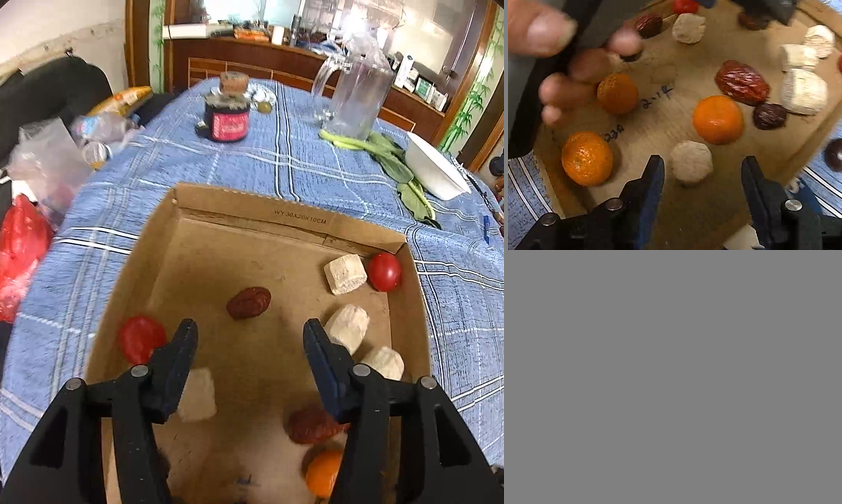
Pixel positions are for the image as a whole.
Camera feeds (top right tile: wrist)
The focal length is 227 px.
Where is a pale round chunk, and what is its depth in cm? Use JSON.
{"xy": [691, 162], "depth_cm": 13.5}
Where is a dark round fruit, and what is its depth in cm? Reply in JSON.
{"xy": [840, 155], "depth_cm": 14.3}
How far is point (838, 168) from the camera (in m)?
0.14
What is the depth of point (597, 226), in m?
0.06
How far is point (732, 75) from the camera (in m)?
0.17
